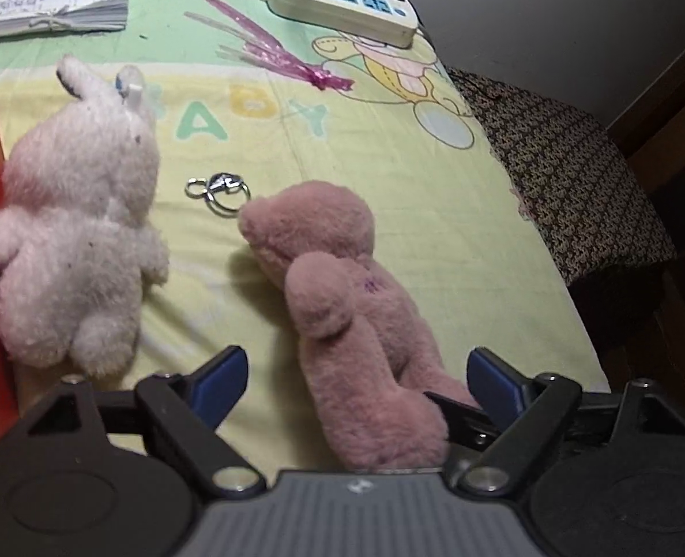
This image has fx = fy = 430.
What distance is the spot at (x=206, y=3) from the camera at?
around 34.9 cm
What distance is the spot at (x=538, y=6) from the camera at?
around 64.2 cm
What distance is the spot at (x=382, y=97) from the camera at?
around 37.4 cm
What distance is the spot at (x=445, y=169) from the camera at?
around 35.8 cm
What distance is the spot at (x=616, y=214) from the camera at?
around 76.8 cm
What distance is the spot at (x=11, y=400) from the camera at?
around 14.6 cm
